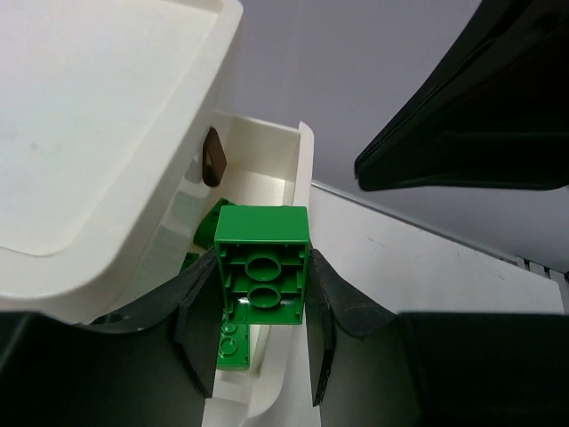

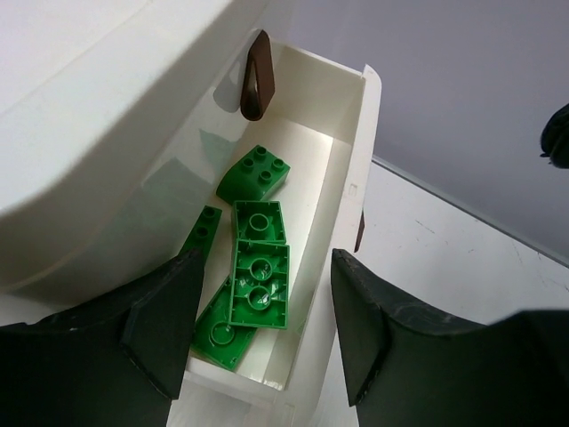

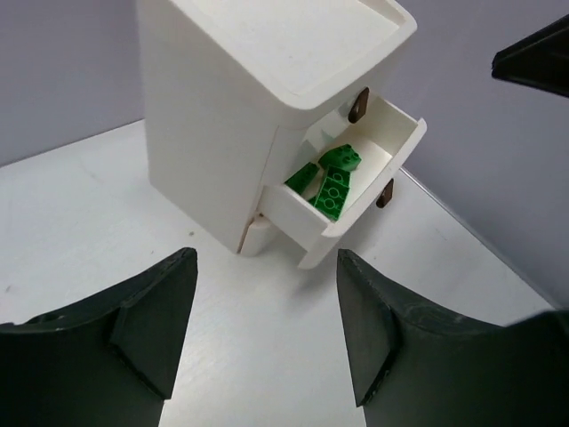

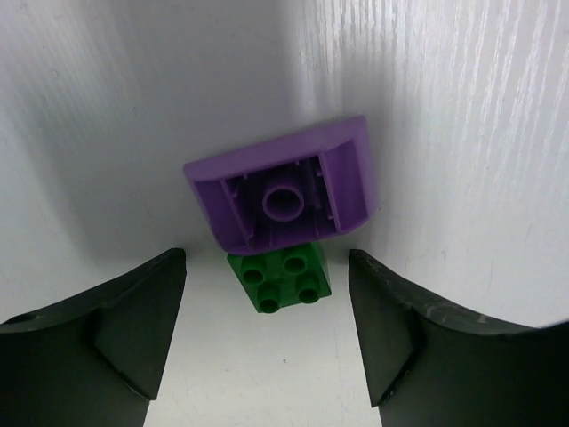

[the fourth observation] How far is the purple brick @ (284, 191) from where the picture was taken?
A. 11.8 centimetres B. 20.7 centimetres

A.

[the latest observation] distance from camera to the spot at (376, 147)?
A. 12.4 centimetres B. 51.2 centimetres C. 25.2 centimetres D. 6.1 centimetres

A.

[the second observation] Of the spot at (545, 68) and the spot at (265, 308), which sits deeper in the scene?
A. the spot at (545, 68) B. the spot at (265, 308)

A.

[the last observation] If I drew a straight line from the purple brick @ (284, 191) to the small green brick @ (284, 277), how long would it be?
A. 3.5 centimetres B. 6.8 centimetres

A.

